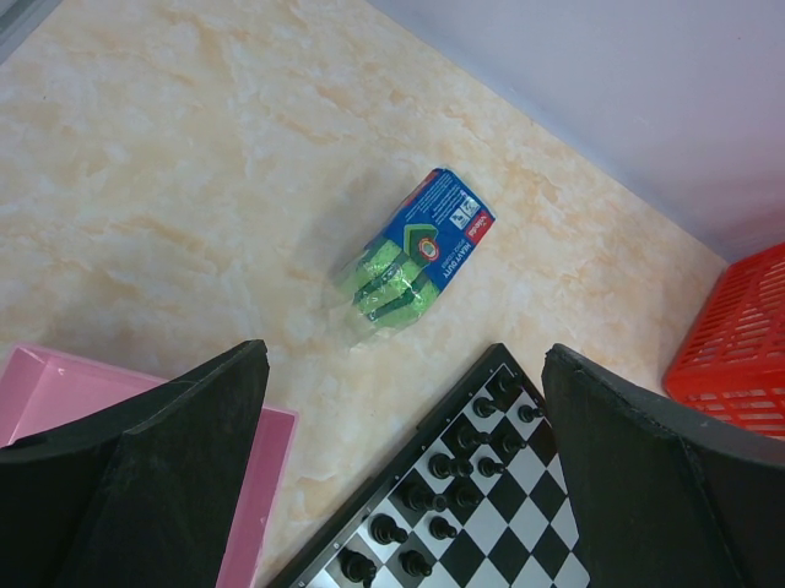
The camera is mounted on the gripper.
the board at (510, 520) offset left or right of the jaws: right: 3.6 inches
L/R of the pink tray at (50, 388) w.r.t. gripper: left
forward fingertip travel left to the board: 1.2 inches
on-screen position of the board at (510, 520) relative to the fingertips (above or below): below
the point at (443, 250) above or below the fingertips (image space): above
